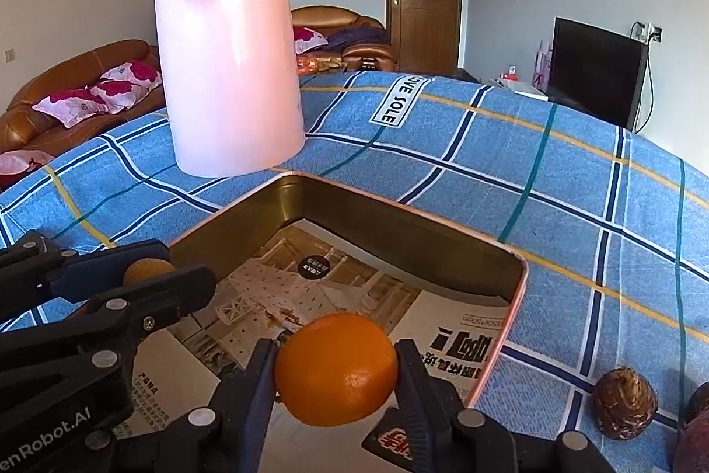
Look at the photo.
What's the orange seen at <336, 369>'s width?
[A] 2 cm
[B] 6 cm
[C] 9 cm
[D] 4 cm
D
From the camera's point of view, which is nearer: the blue cloth seen at <596, 205> or the orange seen at <336, 369>?
[A] the orange
[B] the blue cloth
A
